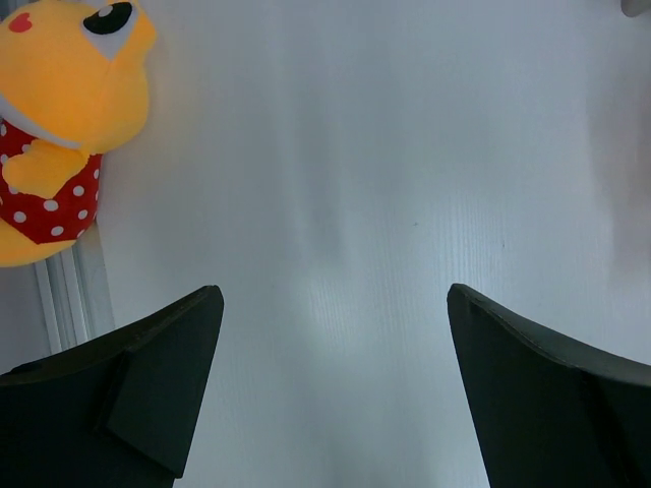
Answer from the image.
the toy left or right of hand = left
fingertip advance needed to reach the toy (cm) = 13.8
